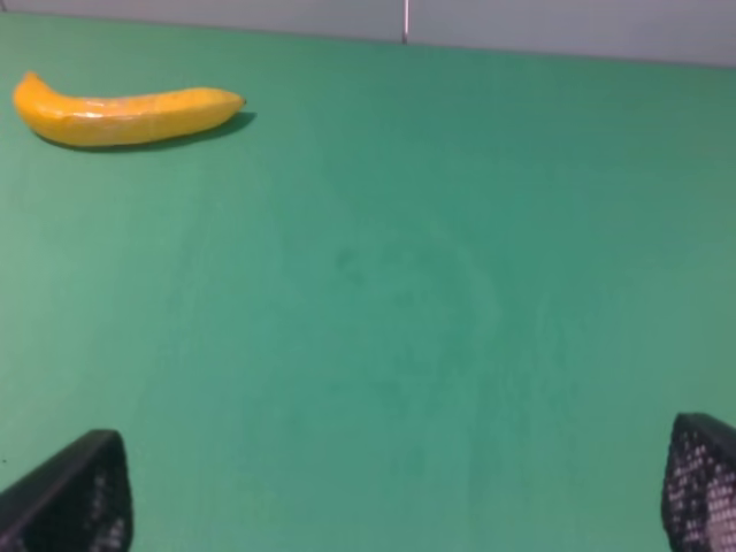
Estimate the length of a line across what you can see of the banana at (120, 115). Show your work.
Physical size ≈ 16.2 cm
Edge pixels: (15, 106), (221, 124)
Apparent size = sqrt((221 - 15)^2 + (124 - 106)^2) = 207 px
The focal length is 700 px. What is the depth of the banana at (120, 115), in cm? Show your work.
Depth = focal length * physical size / apparent size = 700 * 16.2 / 207 = 54.8 cm
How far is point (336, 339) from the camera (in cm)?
44.3
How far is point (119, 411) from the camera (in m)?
0.411
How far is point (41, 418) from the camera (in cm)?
40.8
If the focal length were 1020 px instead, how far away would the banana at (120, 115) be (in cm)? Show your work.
Depth = focal length * physical size / apparent size = 1020 * 16.2 / 207 = 79.8 cm
